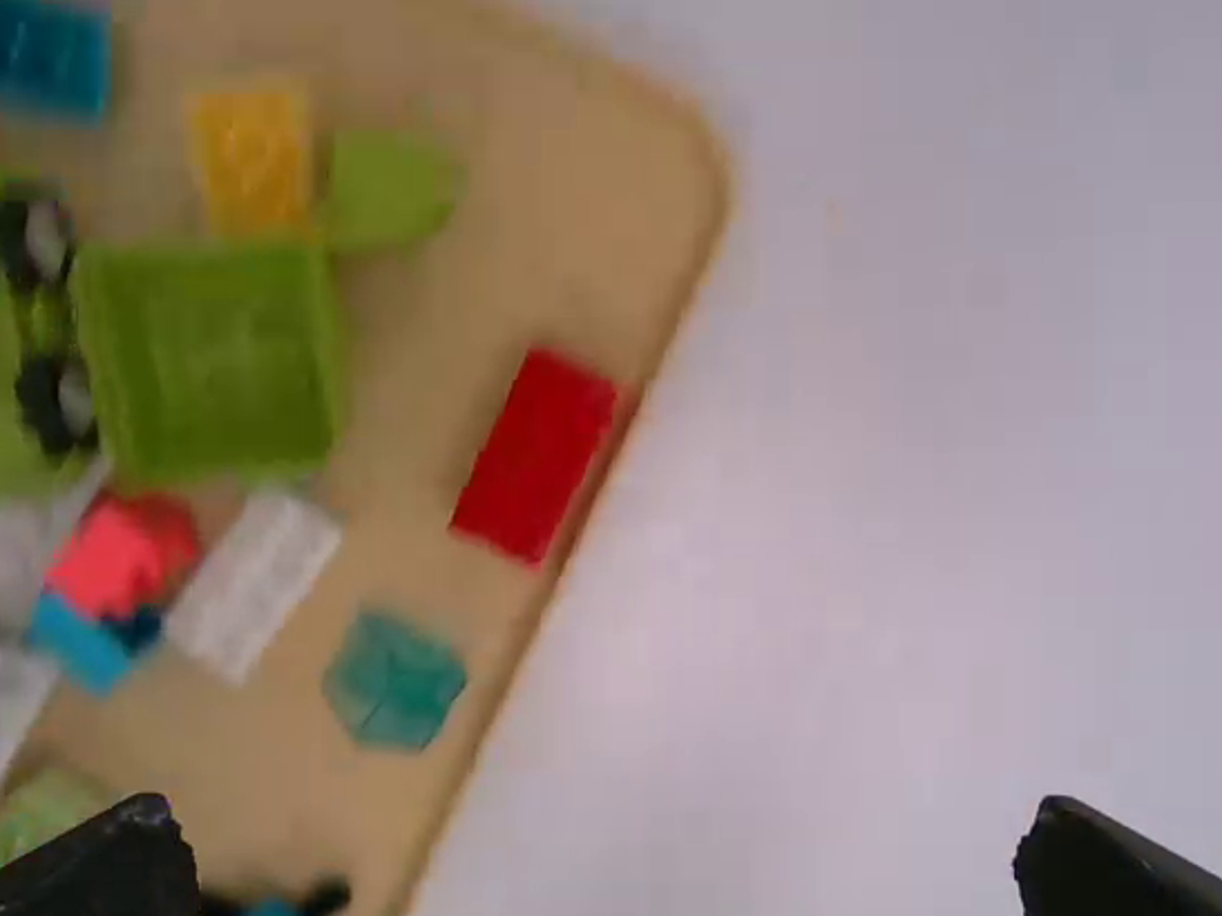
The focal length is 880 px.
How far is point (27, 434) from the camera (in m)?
0.248
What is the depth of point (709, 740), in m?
0.317
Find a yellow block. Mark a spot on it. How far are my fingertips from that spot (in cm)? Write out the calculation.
Where the fingertips would meet: pixel (599, 847), depth: about 9.5 cm
Yellow block: pixel (251, 132), depth: about 24.5 cm
Ahead = object depth - fingertip depth = 24.5 - 9.5 = 15.0 cm
Right of the fingertips: about -9.8 cm
Down from the fingertips: about -14.7 cm
Total distance = sqrt(ahead^2 + right^2 + down^2) = sqrt(15.0^2 + (-9.8)^2 + (-14.7)^2) = 23.2 cm
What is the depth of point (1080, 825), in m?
0.085
